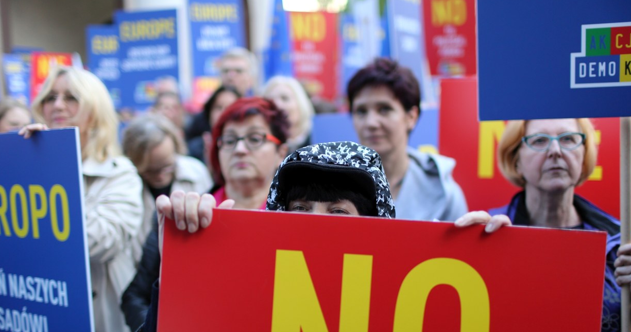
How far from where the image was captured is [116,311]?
2711mm

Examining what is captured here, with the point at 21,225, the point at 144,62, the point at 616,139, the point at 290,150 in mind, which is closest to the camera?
the point at 21,225

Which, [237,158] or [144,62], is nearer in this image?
[237,158]

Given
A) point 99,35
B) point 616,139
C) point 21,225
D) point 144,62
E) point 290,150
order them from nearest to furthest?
point 21,225 → point 616,139 → point 290,150 → point 144,62 → point 99,35

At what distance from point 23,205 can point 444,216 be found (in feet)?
6.28

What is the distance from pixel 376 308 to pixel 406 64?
15.6 feet

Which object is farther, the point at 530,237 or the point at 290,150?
the point at 290,150

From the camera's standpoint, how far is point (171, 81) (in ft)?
21.8

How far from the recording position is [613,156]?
112 inches

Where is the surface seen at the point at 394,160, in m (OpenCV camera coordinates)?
(0.43, -0.03, 3.27)

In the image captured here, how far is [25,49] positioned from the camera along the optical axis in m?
16.1

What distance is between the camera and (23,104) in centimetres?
417

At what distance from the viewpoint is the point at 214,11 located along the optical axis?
298 inches

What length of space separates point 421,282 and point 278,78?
152 inches

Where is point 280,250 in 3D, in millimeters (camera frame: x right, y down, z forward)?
(-95, 230, 1646)

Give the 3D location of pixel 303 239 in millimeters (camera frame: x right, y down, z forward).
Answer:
(-32, 200, 1639)

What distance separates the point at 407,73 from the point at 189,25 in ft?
15.6

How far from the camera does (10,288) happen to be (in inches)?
87.9

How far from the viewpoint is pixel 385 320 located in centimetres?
158

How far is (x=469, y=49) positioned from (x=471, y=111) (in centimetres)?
287

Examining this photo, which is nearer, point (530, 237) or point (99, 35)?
point (530, 237)

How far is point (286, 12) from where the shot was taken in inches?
298

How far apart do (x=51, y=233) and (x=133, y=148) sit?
154 cm
